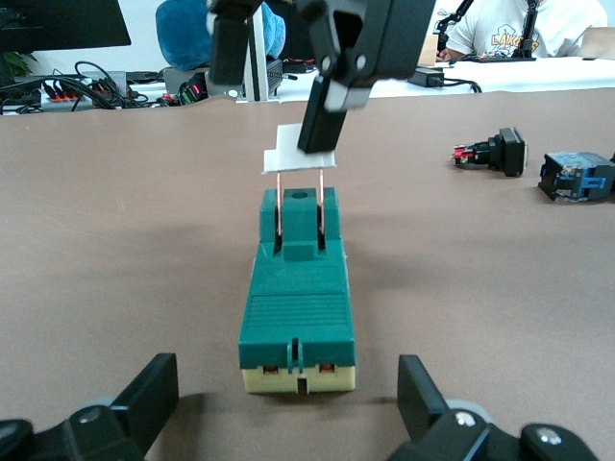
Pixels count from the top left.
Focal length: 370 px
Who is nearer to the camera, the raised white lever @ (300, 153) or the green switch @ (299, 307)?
The green switch
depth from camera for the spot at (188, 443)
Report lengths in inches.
~5.2 in
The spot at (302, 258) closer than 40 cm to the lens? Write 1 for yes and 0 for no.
1
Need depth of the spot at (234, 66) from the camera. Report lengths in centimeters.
~23.4 cm
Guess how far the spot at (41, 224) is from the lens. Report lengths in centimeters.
~28.9 cm
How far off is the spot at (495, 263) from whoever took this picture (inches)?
~8.8 in
